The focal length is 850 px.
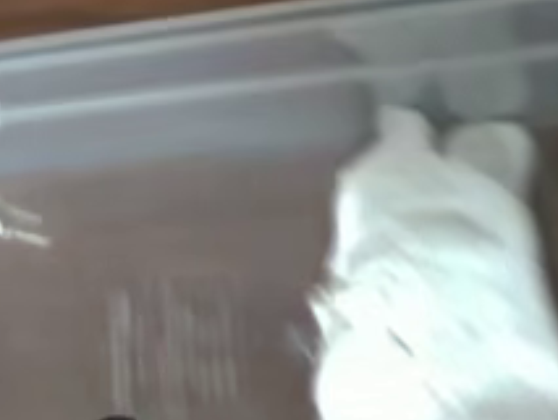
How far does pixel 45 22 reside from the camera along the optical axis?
29.7 centimetres

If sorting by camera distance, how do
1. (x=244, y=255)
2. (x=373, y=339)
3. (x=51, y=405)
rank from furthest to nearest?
(x=51, y=405) → (x=244, y=255) → (x=373, y=339)

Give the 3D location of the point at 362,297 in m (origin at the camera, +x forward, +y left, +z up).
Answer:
(0.203, -0.020, -0.021)

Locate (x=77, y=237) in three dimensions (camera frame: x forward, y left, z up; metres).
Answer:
(0.283, 0.062, -0.008)

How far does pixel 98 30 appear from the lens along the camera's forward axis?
290mm

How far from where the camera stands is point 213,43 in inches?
7.08

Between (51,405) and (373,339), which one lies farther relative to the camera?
(51,405)

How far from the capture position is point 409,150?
194 millimetres

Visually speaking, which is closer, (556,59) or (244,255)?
(556,59)

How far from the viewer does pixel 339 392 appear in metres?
0.211

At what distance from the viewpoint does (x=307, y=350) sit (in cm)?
25.4

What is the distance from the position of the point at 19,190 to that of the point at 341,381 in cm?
13.5

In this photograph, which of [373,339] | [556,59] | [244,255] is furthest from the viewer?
[244,255]

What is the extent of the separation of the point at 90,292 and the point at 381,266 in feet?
0.379

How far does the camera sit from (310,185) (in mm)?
254

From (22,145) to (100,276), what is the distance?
0.156ft

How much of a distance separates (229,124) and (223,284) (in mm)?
56

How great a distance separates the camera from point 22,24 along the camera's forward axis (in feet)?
0.983

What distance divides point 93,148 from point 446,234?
126 mm

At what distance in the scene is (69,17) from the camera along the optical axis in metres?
0.294

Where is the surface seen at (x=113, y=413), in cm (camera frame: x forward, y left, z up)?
(27.5, 4.9, -6.1)

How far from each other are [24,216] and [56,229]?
0.012 m
